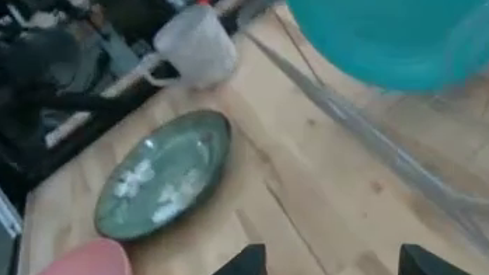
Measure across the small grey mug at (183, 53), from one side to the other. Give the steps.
Actual span ~ 12.0 cm
Opposite edges: (166, 24), (203, 87)
Apparent span = sqrt((203 - 166)**2 + (87 - 24)**2) = 73 px
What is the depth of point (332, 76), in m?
0.564
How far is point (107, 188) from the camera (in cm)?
62.3
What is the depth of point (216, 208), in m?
0.511
